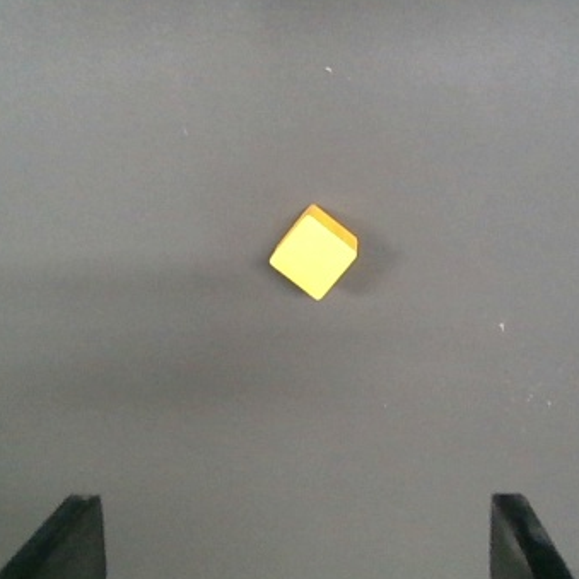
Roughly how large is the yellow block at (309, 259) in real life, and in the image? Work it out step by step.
True size ≈ 5.7 cm
Edge pixels: (293, 280), (339, 223)
Apparent size = √((339 - 293)² + (280 - 223)²) = 73 px
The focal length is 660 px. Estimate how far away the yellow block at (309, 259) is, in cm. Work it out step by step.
Distance = focal length × true size / apparent size = 660 × 5.7 / 73 = 51.5 cm
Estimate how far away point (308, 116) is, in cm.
53.2
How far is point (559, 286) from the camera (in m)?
0.56
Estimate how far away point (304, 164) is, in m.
0.54
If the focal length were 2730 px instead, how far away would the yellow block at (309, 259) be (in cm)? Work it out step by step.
Distance = focal length × true size / apparent size = 2730 × 5.7 / 73 = 213.2 cm
